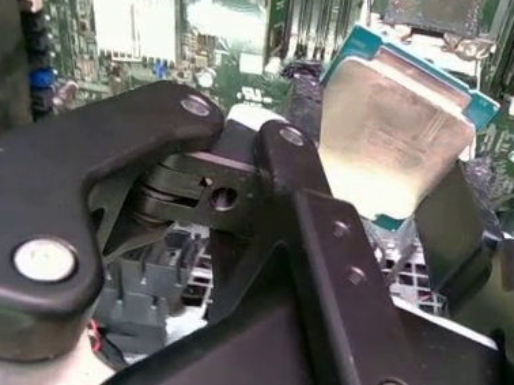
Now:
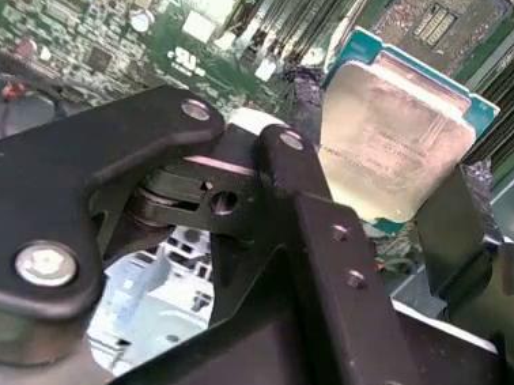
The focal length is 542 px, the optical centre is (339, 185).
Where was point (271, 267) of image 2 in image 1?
on the gripper
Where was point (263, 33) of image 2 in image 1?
[302, 46]
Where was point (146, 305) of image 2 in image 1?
hidden
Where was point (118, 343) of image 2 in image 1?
hidden
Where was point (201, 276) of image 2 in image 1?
hidden
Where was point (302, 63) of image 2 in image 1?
hidden
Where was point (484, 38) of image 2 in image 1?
out of view
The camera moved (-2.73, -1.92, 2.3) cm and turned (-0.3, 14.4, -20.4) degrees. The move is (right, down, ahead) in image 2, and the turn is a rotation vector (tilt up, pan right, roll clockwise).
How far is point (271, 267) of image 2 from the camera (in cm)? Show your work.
In image 1: it moves with the camera, so can't triangulate
Depth by eye ~ 8.8 cm
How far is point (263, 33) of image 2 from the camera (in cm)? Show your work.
In image 1: (302, 46)
Lens distortion: small
Corrected for the turn = (302, 46) rotated by (0.3, -14.4, 20.4) degrees = (217, 9)
Parallax in x = 217 - 263 = -46 px
Pixels from centre = 217 - 339 = -122 px
Depth = (focal length * move right - pixels from centre * move ahead) / parallax = (542 * (-2.73) - (-122) * 2.3) / (-46) = (-1479.66 - (-280.6)) / (-46) = -1199.06 / (-46) = 26.1 cm
